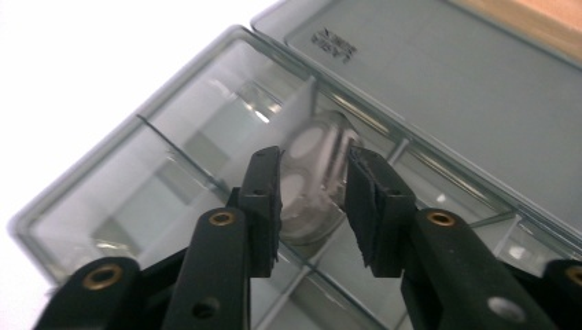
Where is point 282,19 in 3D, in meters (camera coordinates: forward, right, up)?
(0.199, -0.006, 0.097)

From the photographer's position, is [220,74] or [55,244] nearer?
[55,244]

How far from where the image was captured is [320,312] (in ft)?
0.443

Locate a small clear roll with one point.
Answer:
(312, 182)

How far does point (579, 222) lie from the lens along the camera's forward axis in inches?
5.77

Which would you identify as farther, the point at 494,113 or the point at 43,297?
the point at 494,113

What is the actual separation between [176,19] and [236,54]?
5.3 cm

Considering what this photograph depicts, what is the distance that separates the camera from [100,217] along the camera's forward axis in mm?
154

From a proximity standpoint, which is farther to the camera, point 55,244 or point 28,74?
point 28,74

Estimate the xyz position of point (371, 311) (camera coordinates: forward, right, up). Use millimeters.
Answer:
(135, 37, -67)

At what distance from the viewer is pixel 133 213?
6.07 inches

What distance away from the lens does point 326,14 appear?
0.200 meters

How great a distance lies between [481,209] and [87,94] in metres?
0.233

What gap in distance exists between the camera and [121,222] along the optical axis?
15.3cm

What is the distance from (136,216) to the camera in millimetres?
154

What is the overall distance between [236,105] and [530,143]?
0.166 metres

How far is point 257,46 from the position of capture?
19.1cm

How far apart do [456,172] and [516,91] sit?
71mm
